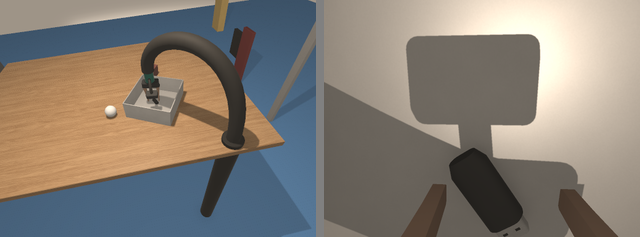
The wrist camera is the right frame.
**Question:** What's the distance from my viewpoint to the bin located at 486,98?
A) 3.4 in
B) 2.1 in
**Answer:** A

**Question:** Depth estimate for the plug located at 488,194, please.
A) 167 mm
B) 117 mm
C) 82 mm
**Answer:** C

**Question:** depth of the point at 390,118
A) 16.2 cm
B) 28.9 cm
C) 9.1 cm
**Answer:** C

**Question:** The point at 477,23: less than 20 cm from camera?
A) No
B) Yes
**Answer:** B

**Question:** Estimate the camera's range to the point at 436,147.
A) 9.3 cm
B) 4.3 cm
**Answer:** A

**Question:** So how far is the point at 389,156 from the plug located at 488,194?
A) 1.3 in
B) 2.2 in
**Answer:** B

